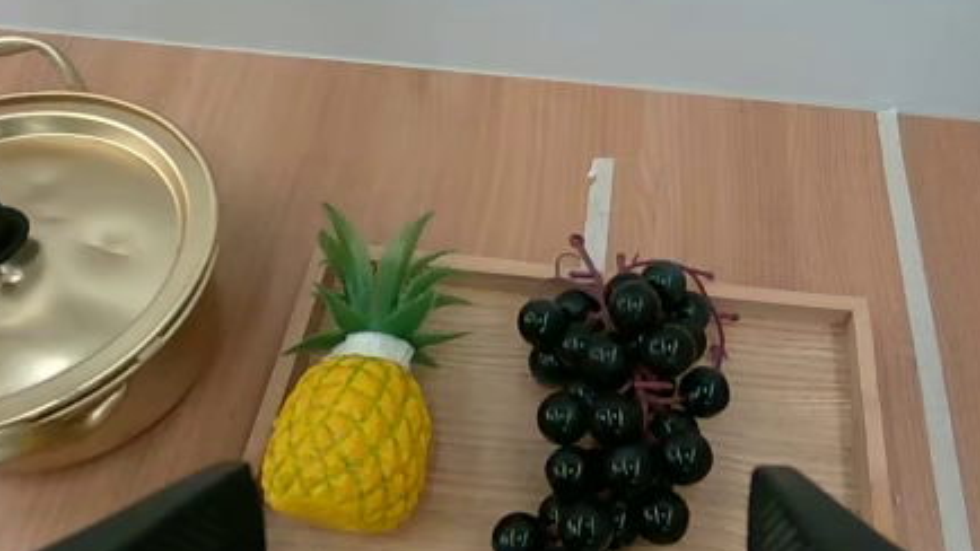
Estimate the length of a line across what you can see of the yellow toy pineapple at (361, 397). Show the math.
True span: about 12.8 cm
Edges: (330, 527), (404, 226)
Apparent span = sqrt((404 - 330)^2 + (527 - 226)^2) = 310 px
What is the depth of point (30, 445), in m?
0.29
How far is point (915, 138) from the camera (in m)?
0.50
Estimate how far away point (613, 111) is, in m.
0.50
